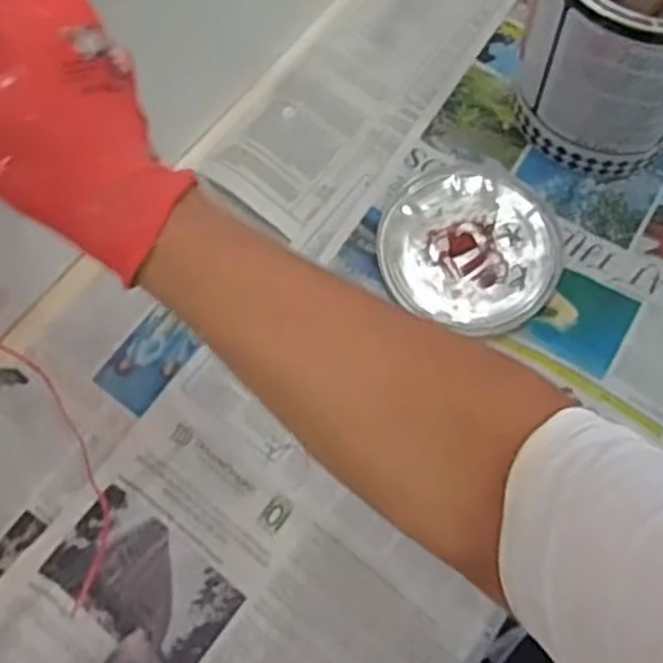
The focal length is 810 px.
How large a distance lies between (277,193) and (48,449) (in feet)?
0.897

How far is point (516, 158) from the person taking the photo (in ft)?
2.329

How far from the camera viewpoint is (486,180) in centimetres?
70.1

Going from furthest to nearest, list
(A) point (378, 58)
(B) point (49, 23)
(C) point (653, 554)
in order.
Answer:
1. (A) point (378, 58)
2. (B) point (49, 23)
3. (C) point (653, 554)

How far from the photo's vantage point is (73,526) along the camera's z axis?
2.054 feet

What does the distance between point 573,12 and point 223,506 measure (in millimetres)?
442

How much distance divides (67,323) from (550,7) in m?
0.455

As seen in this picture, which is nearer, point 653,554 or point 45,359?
point 653,554

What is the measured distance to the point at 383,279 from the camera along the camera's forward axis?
26.87 inches

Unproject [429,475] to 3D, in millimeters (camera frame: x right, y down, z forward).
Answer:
(45, 62, 373)

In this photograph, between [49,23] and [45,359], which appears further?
[45,359]

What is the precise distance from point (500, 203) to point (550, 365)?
15.0 cm

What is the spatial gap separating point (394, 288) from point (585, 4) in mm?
272

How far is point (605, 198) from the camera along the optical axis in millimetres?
696

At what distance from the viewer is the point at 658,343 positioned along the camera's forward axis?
0.641 m

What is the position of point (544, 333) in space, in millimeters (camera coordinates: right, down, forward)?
(174, 0, 655)

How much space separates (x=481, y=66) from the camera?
0.741 m

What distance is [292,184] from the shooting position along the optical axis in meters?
0.713

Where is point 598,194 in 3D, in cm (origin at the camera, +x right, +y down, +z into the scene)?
(23.9, -12.2, 69.8)

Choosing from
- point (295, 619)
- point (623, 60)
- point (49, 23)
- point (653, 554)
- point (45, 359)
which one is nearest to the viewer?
point (653, 554)

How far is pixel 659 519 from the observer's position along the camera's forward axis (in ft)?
0.961

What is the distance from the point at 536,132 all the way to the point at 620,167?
0.080 m

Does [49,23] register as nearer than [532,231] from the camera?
Yes
